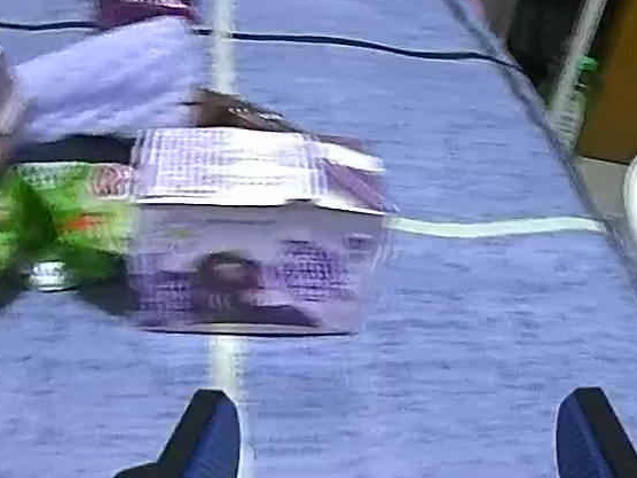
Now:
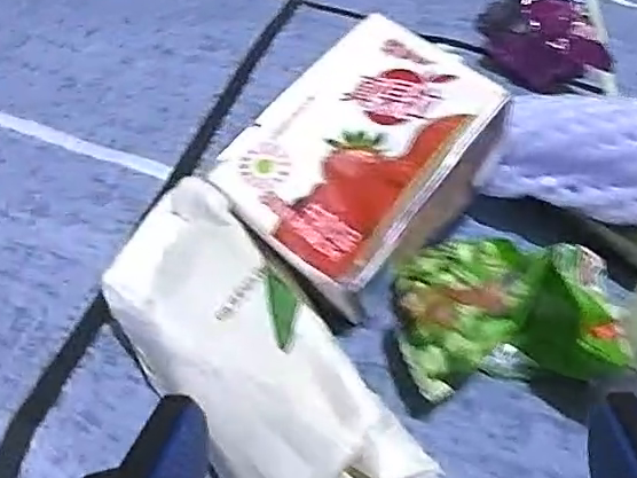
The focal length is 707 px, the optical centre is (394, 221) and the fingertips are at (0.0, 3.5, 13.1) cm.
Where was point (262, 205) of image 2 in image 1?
out of view
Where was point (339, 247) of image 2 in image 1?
out of view
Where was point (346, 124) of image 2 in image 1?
out of view
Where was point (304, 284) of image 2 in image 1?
out of view
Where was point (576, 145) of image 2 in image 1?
[94, 77]
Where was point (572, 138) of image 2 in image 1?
[89, 72]
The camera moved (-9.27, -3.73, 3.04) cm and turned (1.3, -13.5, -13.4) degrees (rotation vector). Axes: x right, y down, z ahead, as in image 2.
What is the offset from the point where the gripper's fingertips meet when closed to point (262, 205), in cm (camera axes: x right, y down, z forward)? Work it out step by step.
Same point in image 1: out of view, so can't triangulate
Estimated depth ≈ 17.9 cm
Right of the camera = (x − centre x) × depth ÷ focal length = (262 − 394) × 17.9 ÷ 707 = -3.3 cm
Down from the camera = (y − centre y) × depth ÷ focal length = (205 − 221) × 17.9 ÷ 707 = -0.4 cm
From the fingertips = (right, down, depth) − fingertips = (-3.3, -0.4, 17.9) − (0.0, 3.5, 13.1) = (-3.3, -3.9, 4.8) cm
Would the fingertips close on that exact spot? no
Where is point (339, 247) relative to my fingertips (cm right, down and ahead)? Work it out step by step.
Same point in image 1: out of view, so can't triangulate
Estimated depth ≈ 17.4 cm
Right of the camera = (x − centre x) × depth ÷ focal length = (339 − 394) × 17.4 ÷ 707 = -1.4 cm
Down from the camera = (y − centre y) × depth ÷ focal length = (247 − 221) × 17.4 ÷ 707 = 0.6 cm
From the fingertips = (right, down, depth) − fingertips = (-1.4, 0.6, 17.4) − (0.0, 3.5, 13.1) = (-1.4, -2.9, 4.3) cm
Would the fingertips close on that exact spot? no
